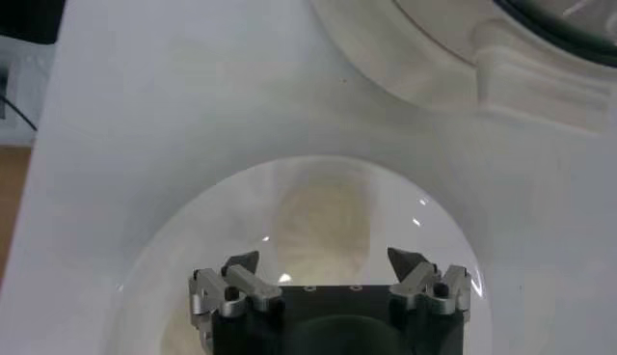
Input: So is pixel x=329, y=196 further from the camera than 60 centimetres, would you say?
Output: no
Input: Determine the distance from pixel x=356, y=258 to the baozi at x=321, y=217. Answer in cm. Digits only.
Output: 4.8
Input: How far are pixel x=104, y=91 and pixel x=471, y=72 from each other? Answer in cm. Digits only.
Output: 25.7
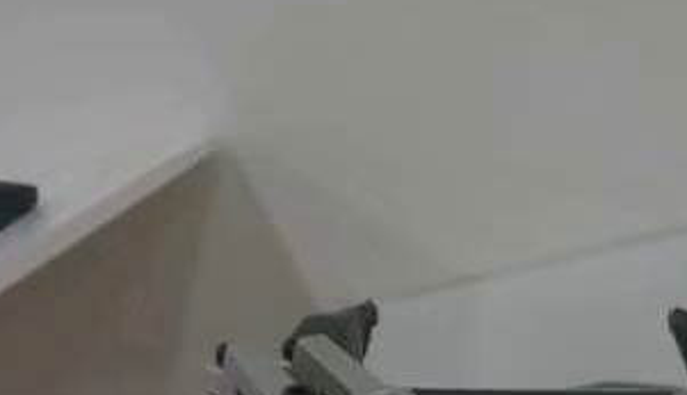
Input: So is pixel x=633, y=124 further from the camera than 150 centimetres, would you say?
Output: no
Input: Determine the distance from pixel x=128, y=275 to pixel x=633, y=124. Answer in cm. Digits only.
Output: 52.2
Input: How far are pixel x=464, y=307 and pixel x=117, y=334 from each other? Answer in cm. Digits only.
Output: 37.8
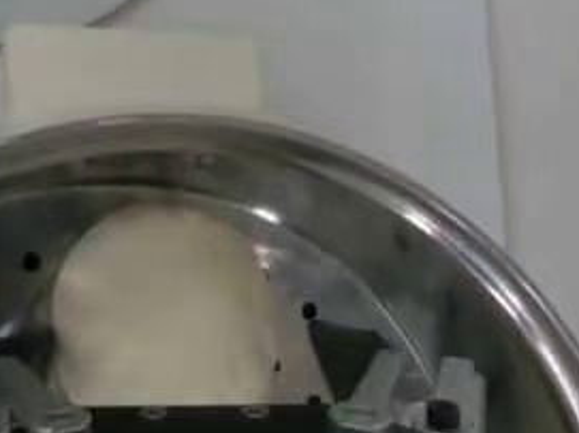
Input: So is the baozi at x=161, y=308 further from the camera than 10 centimetres, would you say?
Output: yes
Input: Determine the distance from the pot handle at x=124, y=79 to the baozi at x=161, y=308. Answer in cm. Digits only.
Output: 7.4
Input: How far are pixel x=176, y=293 and pixel x=537, y=97 from each other? Answer in cm. Digits only.
Output: 38.7
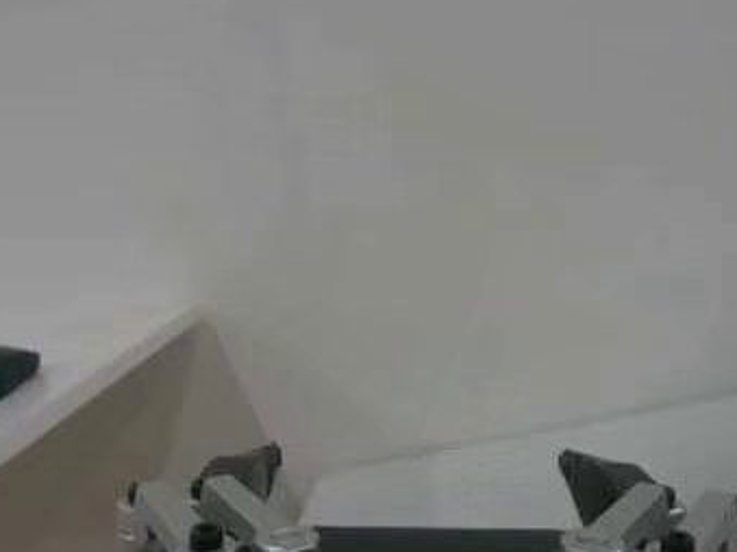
Input: So is pixel x=279, y=381 further from the camera than 43 centimetres, would you say?
Output: yes
Input: Determine the distance from pixel x=279, y=381 to pixel x=442, y=314. Answer in cm. Digits only.
Output: 18.3
Input: How far are pixel x=603, y=44 and pixel x=459, y=331 from each other? Answer in cm. Digits only.
Output: 29.3
